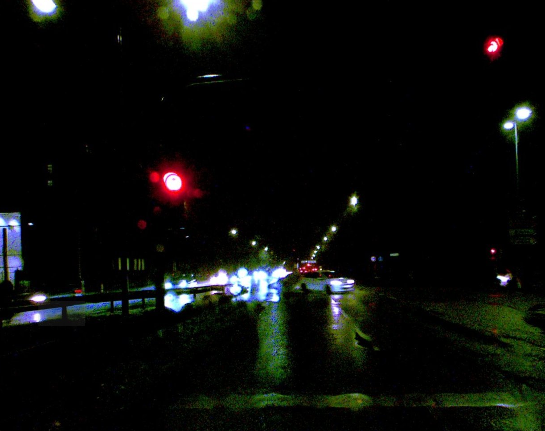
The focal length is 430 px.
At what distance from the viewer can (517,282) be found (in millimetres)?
29614

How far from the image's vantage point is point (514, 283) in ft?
97.6

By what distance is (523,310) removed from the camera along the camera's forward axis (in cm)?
1414

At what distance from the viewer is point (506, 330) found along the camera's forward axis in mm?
9770

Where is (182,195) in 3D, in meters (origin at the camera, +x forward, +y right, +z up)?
(9.12, -1.82, 0.37)

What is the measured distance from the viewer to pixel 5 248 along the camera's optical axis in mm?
29726

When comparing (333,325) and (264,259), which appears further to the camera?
(264,259)

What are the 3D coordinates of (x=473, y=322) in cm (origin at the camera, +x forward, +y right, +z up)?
(1131, 557, -289)

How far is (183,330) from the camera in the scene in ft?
31.4

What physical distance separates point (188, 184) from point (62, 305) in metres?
7.39

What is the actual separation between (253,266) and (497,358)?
3583 centimetres

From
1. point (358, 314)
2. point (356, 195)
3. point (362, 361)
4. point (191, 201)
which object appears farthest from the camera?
point (356, 195)

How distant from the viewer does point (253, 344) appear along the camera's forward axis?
8991mm

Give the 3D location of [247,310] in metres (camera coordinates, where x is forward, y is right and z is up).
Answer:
(14.76, -0.84, -3.26)

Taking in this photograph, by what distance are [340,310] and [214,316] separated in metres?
5.46

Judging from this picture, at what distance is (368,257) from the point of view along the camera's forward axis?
52.0m

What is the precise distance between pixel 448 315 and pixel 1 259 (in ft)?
93.3

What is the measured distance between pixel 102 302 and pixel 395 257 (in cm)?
3542

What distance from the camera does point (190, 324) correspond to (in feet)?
34.9

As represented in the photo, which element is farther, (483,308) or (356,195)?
(356,195)

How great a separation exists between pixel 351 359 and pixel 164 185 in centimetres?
511

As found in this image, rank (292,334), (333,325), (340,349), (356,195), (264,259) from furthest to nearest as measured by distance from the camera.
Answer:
(356,195), (264,259), (333,325), (292,334), (340,349)

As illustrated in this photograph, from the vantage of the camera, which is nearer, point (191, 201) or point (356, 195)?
point (191, 201)
